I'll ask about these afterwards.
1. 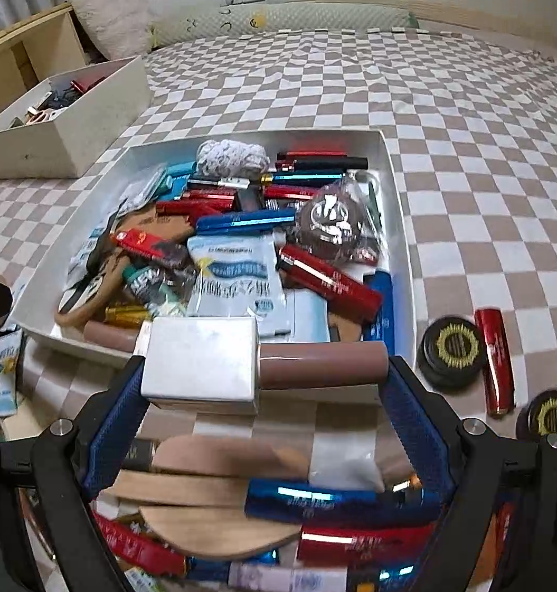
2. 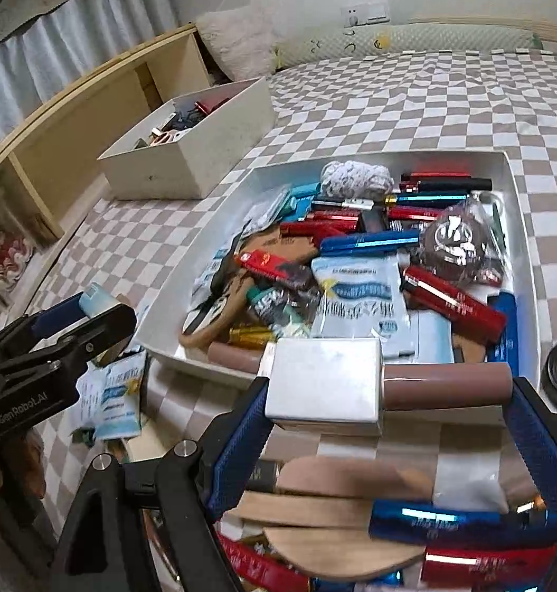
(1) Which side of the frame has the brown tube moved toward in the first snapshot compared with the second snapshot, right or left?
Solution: left
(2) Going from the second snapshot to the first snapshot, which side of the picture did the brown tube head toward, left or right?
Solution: left
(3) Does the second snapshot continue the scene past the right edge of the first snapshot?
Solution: no
